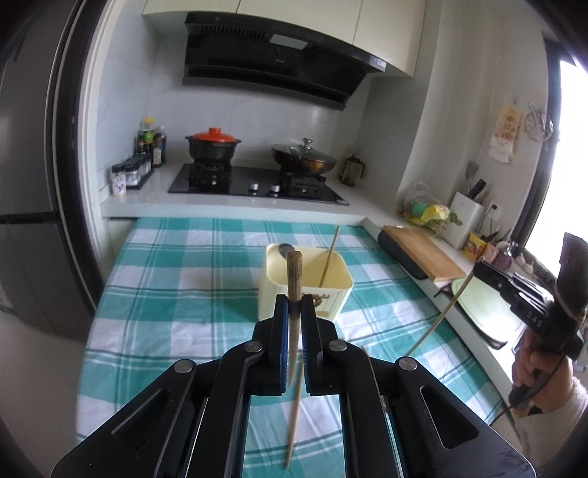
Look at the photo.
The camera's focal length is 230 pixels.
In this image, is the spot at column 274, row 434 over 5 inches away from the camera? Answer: Yep.
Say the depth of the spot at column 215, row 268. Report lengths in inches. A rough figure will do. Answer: 21 inches, roughly.
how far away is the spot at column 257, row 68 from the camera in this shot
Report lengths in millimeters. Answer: It's about 831 millimeters away.
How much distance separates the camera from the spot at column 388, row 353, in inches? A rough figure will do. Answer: Depth: 17 inches.
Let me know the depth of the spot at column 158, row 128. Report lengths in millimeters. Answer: The depth is 909 millimeters.
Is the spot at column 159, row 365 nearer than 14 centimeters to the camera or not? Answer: Nope.
